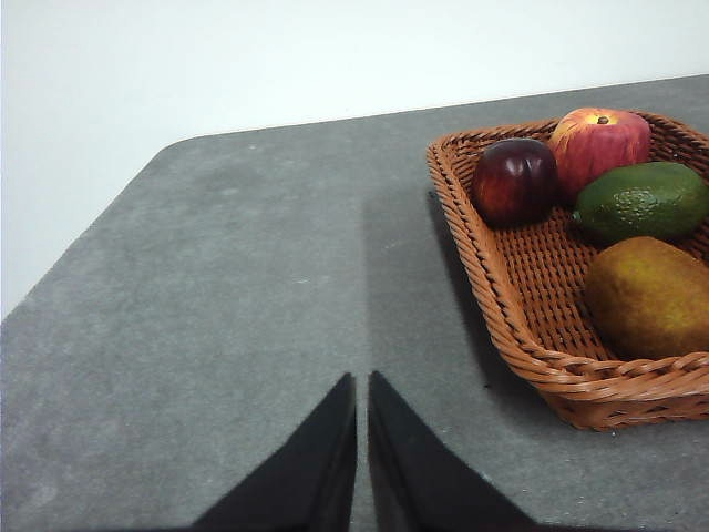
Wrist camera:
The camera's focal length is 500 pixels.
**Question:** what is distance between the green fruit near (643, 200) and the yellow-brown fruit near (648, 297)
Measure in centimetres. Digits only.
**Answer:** 9.8

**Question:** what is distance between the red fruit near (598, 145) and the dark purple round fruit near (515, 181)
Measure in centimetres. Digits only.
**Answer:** 6.2

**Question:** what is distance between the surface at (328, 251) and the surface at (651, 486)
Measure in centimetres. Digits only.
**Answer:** 27.0

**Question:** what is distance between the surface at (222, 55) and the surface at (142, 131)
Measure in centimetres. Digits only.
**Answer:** 16.0

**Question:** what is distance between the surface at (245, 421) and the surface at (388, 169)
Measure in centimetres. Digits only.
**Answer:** 34.3

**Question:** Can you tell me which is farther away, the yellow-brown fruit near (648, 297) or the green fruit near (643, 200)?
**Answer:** green fruit

